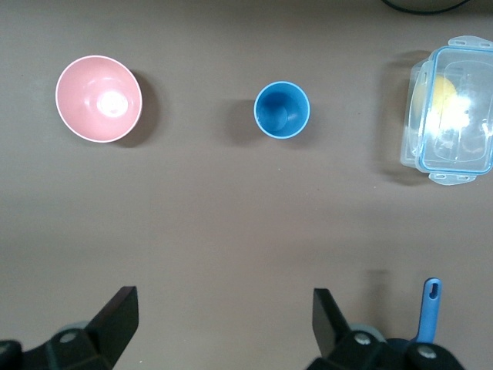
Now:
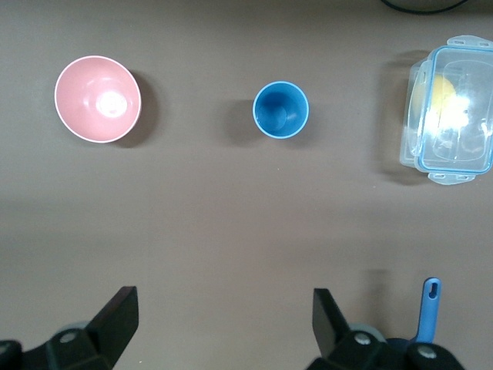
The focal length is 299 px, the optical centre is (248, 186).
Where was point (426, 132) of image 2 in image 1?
[427, 133]
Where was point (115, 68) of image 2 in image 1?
[116, 68]
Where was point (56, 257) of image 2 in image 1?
[57, 256]
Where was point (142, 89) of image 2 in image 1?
[143, 88]
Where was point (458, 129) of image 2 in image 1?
[459, 129]
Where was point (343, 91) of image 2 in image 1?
[344, 91]
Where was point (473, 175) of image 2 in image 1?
[474, 175]
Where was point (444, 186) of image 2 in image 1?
[445, 187]
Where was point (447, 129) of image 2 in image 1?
[448, 129]
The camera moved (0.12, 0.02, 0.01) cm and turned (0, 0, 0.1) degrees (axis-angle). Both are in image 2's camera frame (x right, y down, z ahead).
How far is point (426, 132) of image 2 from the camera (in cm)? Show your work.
Same point in image 1: (427, 133)
Lens distortion: small
Corrected for the turn = (427, 133) rotated by (0, 0, -0.1) degrees = (427, 133)
Parallax in x = 427 − 426 = 1 px, too small to triangulate
Estimated depth ≈ 49.2 cm
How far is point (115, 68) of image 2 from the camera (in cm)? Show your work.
Same point in image 1: (116, 68)
Lens distortion: small
Corrected for the turn = (116, 68) rotated by (0, 0, -0.1) degrees = (116, 68)
Parallax in x = 116 − 115 = 1 px, too small to triangulate
Estimated depth ≈ 48.3 cm
